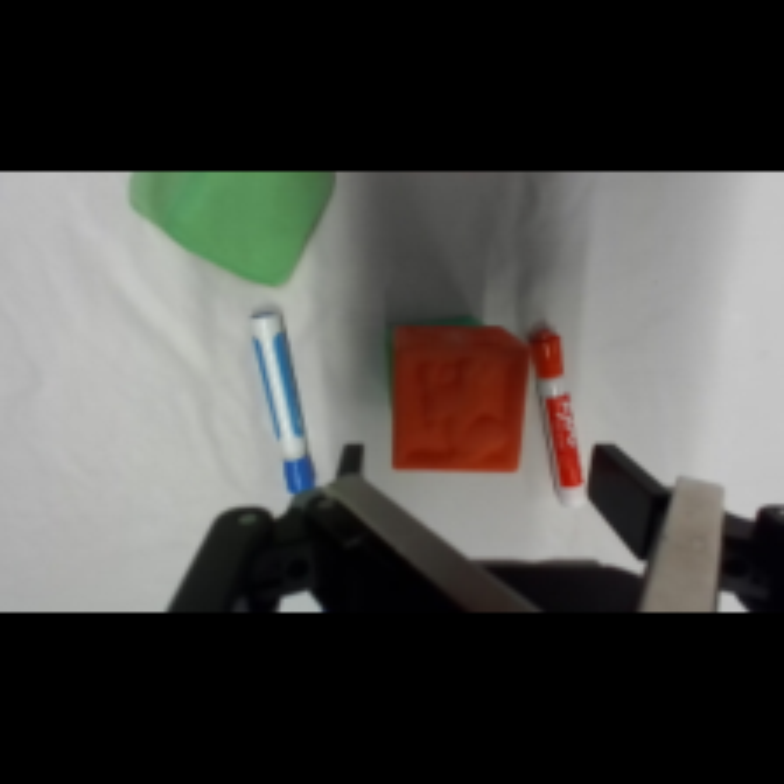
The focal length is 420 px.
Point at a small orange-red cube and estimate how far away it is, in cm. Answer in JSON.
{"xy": [460, 390], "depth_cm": 17.3}
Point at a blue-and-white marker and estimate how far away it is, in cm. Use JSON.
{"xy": [271, 337], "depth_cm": 25.1}
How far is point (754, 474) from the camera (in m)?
0.290
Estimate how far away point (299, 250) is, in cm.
24.1
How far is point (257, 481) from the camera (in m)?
0.295
